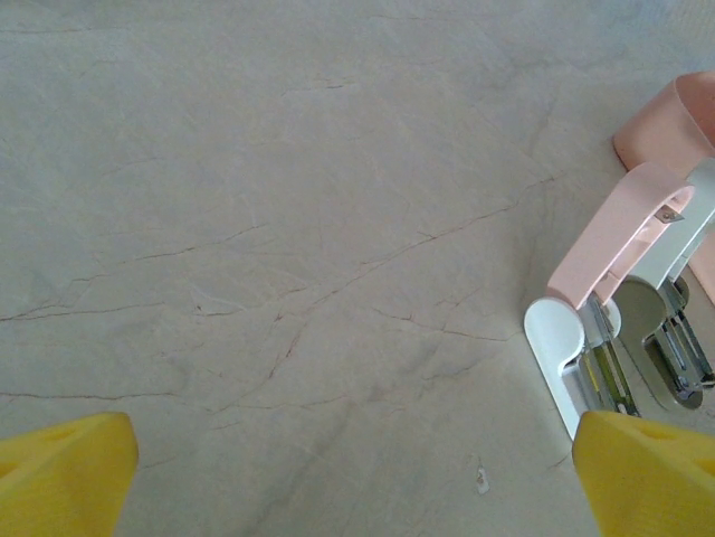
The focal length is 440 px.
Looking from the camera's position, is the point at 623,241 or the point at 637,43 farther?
the point at 637,43

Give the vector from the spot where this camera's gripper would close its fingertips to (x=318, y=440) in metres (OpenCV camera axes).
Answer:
(-0.011, 0.017, 0.040)

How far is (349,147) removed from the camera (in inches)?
7.25

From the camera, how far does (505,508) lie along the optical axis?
0.149 metres

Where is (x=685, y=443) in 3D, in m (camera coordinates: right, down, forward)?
(0.056, 0.029, 0.073)

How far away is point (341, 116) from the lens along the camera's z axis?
0.189m

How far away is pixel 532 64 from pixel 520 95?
3.8 cm

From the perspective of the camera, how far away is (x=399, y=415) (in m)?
0.147

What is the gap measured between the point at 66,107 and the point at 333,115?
9.8 centimetres

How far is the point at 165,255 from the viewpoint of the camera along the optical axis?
0.136 m

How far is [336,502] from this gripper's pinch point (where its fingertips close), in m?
0.049

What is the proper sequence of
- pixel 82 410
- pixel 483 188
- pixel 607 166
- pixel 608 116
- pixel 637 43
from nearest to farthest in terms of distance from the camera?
pixel 82 410
pixel 483 188
pixel 607 166
pixel 608 116
pixel 637 43

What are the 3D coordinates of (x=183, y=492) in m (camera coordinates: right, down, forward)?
(-0.044, 0.058, 0.114)

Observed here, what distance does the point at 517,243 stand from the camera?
204mm

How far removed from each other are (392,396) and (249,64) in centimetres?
14.3

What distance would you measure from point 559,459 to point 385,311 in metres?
0.088

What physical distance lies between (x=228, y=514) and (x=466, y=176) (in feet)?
0.548

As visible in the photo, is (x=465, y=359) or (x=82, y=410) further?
(x=465, y=359)

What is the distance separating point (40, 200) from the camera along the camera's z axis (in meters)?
0.127

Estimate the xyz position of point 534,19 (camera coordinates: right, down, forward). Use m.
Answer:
(0.127, -0.173, 0.299)

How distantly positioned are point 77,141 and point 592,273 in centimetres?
17.9

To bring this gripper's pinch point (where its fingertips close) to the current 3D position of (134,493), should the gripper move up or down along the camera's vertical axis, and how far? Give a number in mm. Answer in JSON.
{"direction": "down", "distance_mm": 21}

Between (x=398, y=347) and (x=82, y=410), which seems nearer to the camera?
(x=82, y=410)

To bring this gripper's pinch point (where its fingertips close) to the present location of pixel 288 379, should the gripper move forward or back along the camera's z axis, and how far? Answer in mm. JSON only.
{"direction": "forward", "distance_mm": 44}

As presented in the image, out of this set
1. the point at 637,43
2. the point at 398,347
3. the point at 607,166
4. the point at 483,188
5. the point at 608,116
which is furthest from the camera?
the point at 637,43

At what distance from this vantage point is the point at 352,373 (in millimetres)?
146

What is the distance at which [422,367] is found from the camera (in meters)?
0.158
